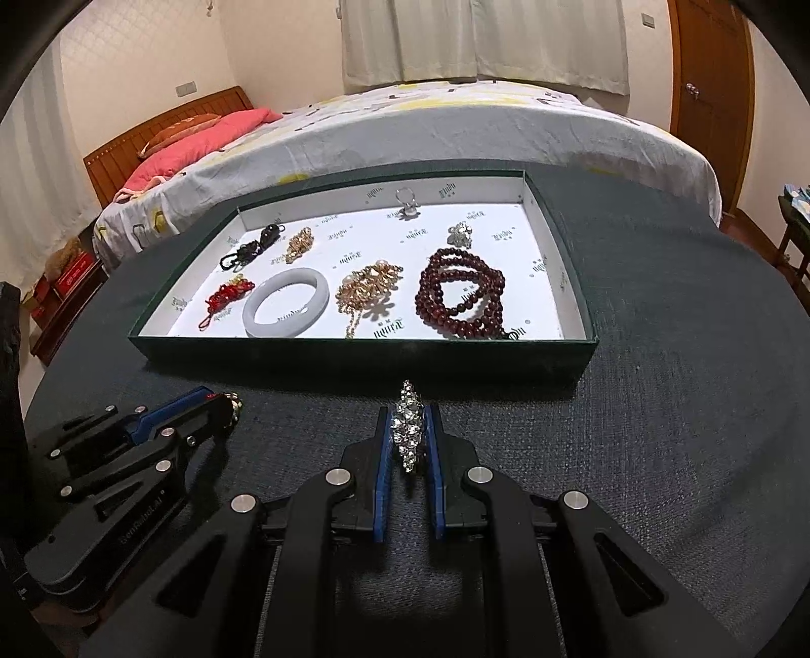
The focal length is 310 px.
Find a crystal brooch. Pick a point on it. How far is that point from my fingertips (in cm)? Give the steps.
Where the fingertips would meet: at (412, 425), depth ≈ 12.9 cm
Crystal brooch: at (409, 430), depth ≈ 12.7 cm
Forward = object depth − fingertip depth = 12.7 − 12.9 = -0.2 cm
Right of the fingertips ≈ -0.1 cm
Down from the fingertips ≈ 0.2 cm
Total distance = √(forward² + right² + down²) = √((-0.2)² + (-0.1)² + 0.2²) = 0.3 cm
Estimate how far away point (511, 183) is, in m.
0.26
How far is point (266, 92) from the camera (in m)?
1.47
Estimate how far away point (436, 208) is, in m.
0.28
